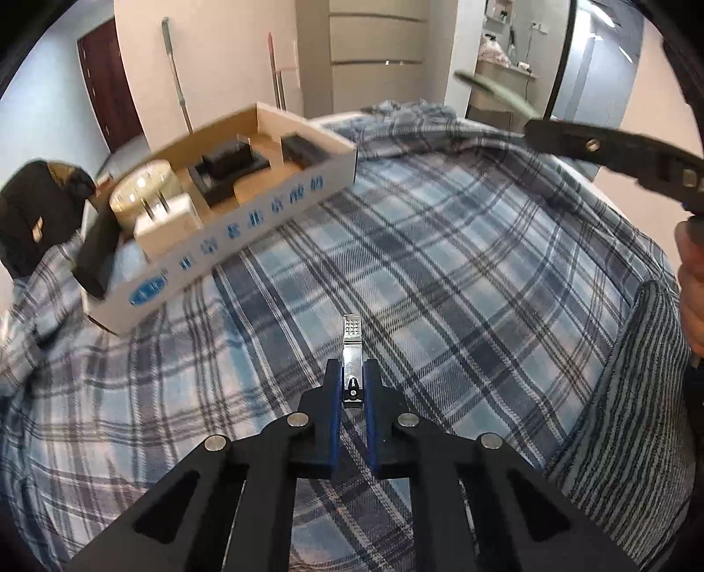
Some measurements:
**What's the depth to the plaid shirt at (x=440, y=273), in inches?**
7.1 inches.

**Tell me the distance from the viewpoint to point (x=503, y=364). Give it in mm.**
Point (x=503, y=364) sits about 142 millimetres away.

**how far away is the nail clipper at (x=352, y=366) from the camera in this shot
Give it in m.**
0.120 metres from the camera.

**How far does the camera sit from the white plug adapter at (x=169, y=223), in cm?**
Maybe 14.5 centimetres.

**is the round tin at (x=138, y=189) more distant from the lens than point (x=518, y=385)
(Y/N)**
Y

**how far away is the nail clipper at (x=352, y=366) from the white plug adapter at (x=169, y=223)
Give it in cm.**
14.7 centimetres

